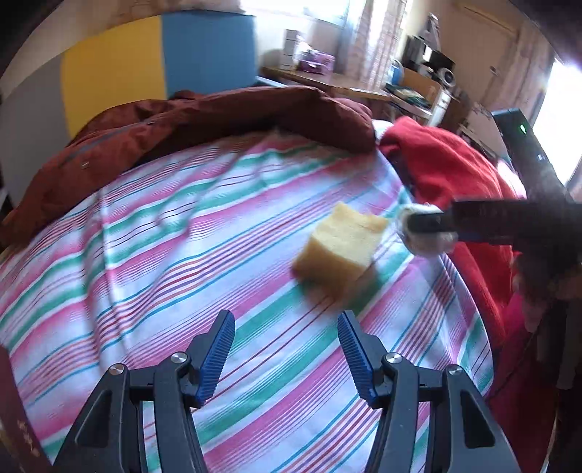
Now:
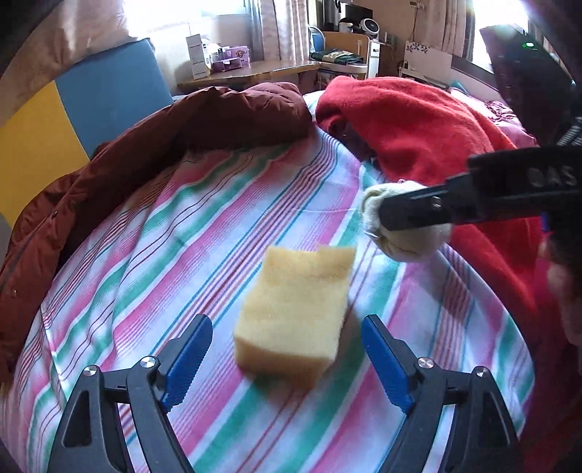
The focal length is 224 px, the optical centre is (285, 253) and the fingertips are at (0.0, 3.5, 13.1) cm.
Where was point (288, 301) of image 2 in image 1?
[345, 232]
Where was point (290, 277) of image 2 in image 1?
[349, 221]
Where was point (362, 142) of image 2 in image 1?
[407, 171]
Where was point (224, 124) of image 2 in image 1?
[315, 119]
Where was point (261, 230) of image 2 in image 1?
[324, 198]
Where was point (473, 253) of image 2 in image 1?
[462, 266]
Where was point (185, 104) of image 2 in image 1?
[294, 92]
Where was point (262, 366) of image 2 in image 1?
[314, 269]
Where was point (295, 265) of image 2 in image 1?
[353, 216]
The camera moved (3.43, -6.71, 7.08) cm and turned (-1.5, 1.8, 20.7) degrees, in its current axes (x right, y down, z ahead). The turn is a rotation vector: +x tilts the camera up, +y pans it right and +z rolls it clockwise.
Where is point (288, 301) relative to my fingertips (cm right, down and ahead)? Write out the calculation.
In image 1: (345, 232)
Lens distortion: small
Corrected for the turn = (345, 232) rotated by (1.5, -1.8, -20.7) degrees = (326, 208)
Disparity in y = 208 - 301 = -93 px
Pixels from centre = 208 - 253 = -45 px
Depth = (focal length × move down - pixels from centre × move ahead) / disparity = (224 × (-6.71) - (-45) × 7.08) / (-93) = (-1503.04 - (-318.6)) / (-93) = -1184.44 / (-93) = 12.7 cm
Right of the camera = (x - centre x) × depth / focal length = (288 - 285) × 12.7 / 224 = 0.2 cm
Down from the camera = (y - centre y) × depth / focal length = (301 - 253) × 12.7 / 224 = 2.7 cm
Offset = (right, down, depth) - fingertips = (0.2, 2.7, 12.7) - (0.0, 3.5, 13.1) = (0.2, -0.8, -0.4) cm
Between the fingers? yes
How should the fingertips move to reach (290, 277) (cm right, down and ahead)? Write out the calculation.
In image 1: (349, 221)
Lens distortion: small
Corrected for the turn = (349, 221) rotated by (1.5, -1.8, -20.7) degrees = (326, 196)
Disparity in y = 196 - 277 = -81 px
Pixels from centre = 196 - 253 = -57 px
Depth = (focal length × move down - pixels from centre × move ahead) / disparity = (224 × (-6.71) - (-57) × 7.08) / (-81) = (-1503.04 - (-403.56)) / (-81) = -1099.48 / (-81) = 13.6 cm
Right of the camera = (x - centre x) × depth / focal length = (290 - 285) × 13.6 / 224 = 0.3 cm
Down from the camera = (y - centre y) × depth / focal length = (277 - 253) × 13.6 / 224 = 1.5 cm
Offset = (right, down, depth) - fingertips = (0.3, 1.5, 13.6) - (0.0, 3.5, 13.1) = (0.3, -2.0, 0.5) cm
Between the fingers? no
